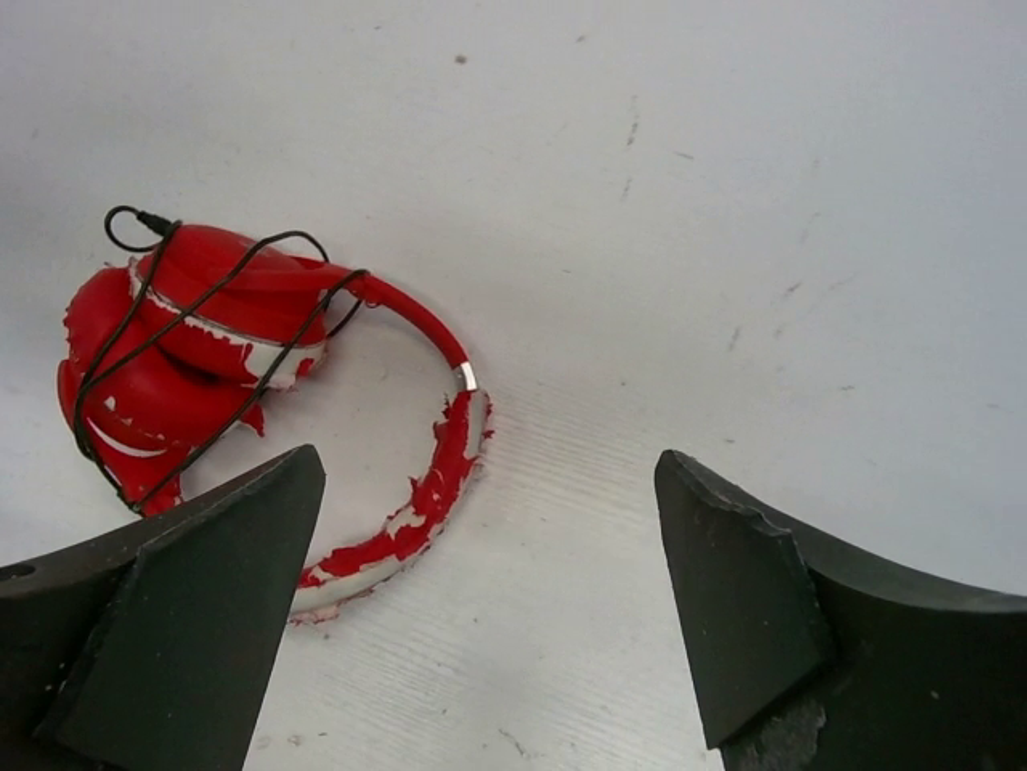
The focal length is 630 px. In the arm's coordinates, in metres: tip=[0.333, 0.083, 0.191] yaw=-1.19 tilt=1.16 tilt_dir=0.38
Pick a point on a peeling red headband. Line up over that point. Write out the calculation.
Peeling red headband: pixel (212, 322)
Where the gripper would land: (504, 521)
Error right in the image ≈ -0.124 m
Error up in the image ≈ 0.078 m
Image right, in the arm's axes = (cos(yaw), sin(yaw)) = (cos(-1.19), sin(-1.19)) = (0.372, -0.928)
Image up, in the arm's axes = (-sin(yaw), cos(yaw)) = (0.928, 0.372)
Move = error right × image right + error up × image up = -0.124 × (0.372, -0.928) + 0.078 × (0.928, 0.372) = (0.026, 0.144) m
Goal = tip + move = (0.333, 0.083) + (0.026, 0.144) = (0.359, 0.227) m
Length of the move = √(0.026² + 0.144²) = 0.146 m
Lined up before the move (within 0.02 m)? 0.146 ≥ 0.02, so no
